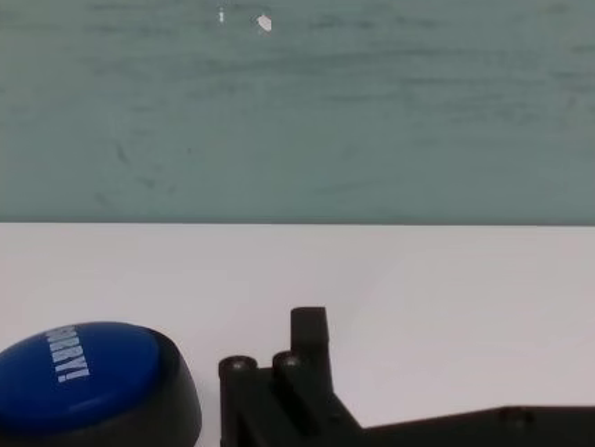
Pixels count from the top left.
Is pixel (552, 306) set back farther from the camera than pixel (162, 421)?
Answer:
yes
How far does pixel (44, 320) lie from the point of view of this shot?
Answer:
Roughly 16.7 inches from the viewpoint.
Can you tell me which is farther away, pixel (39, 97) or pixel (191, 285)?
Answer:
It would be pixel (39, 97).
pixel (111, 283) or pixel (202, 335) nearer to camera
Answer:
Pretty sure it's pixel (202, 335).
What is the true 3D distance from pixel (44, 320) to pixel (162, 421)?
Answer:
My estimate is 6.2 inches.
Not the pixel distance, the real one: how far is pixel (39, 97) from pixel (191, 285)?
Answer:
Roughly 7.2 inches in a straight line.
